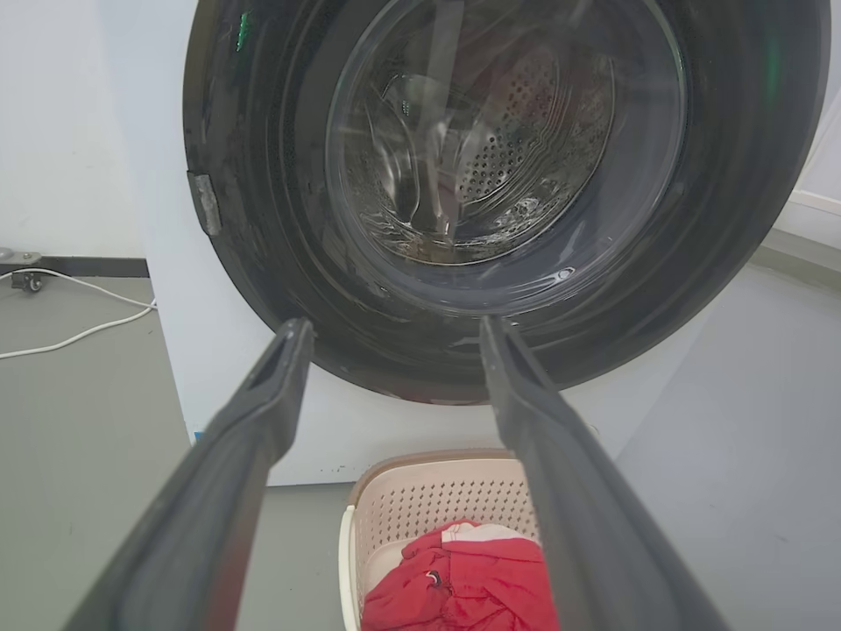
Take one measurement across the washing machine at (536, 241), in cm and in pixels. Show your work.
Physical size ≈ 56.0 cm
Edge pixels: (147, 241), (759, 241)
Apparent size = 759 - 147 = 612 px
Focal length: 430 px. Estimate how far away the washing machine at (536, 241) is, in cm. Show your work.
Depth = focal length · physical size / apparent size = 430 · 56.0 / 612 = 39.3 cm
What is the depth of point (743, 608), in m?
0.55
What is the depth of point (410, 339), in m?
0.45
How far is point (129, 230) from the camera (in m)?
0.99
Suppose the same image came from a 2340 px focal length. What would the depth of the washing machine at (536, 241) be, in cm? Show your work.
Depth = focal length · physical size / apparent size = 2340 · 56.0 / 612 = 214.1 cm
